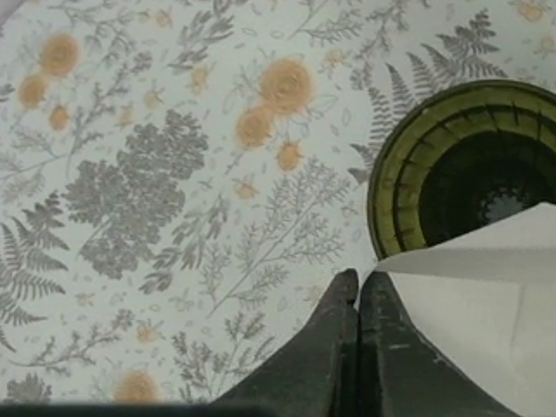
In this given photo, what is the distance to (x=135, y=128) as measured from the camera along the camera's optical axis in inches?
23.19

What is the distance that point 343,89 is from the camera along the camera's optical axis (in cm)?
51.9

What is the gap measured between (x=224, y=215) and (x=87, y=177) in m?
0.134

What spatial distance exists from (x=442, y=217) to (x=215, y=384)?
11.42 inches

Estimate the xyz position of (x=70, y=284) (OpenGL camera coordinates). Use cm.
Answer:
(-17.5, -6.5, -60.6)

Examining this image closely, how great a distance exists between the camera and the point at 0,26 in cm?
65.2

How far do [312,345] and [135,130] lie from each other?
0.511 m

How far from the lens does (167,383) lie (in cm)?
56.5

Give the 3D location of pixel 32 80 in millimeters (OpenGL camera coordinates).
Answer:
(-217, 114, -634)

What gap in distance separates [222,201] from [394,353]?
463mm

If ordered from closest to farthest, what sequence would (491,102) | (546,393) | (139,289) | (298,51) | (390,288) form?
(390,288) < (546,393) < (491,102) < (298,51) < (139,289)

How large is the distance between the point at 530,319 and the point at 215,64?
44.3 cm

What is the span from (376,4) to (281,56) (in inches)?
3.36

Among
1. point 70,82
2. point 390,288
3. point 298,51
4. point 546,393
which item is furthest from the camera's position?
point 70,82

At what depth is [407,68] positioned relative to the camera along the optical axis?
0.500 m

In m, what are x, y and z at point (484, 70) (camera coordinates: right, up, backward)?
(0.150, 0.101, -0.478)

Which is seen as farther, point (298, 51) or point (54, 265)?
point (54, 265)

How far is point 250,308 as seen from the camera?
540mm

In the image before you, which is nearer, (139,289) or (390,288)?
(390,288)

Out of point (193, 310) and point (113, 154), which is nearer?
point (193, 310)

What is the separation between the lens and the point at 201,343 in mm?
555

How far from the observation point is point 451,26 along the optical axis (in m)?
0.488

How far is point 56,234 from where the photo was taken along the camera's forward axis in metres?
0.615
